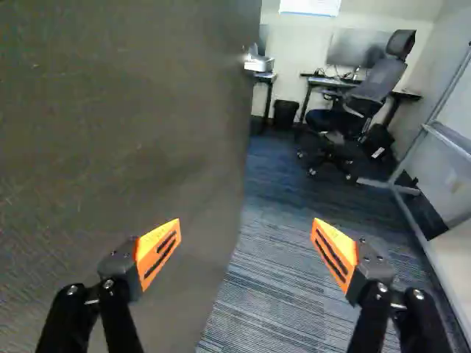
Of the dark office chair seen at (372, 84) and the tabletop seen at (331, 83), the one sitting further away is the tabletop.
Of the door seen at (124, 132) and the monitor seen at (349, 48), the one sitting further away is the monitor.
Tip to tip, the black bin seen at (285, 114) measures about 0.45 m.
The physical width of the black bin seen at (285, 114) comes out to 0.31 m.
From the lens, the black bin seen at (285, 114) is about 2.65 m away.
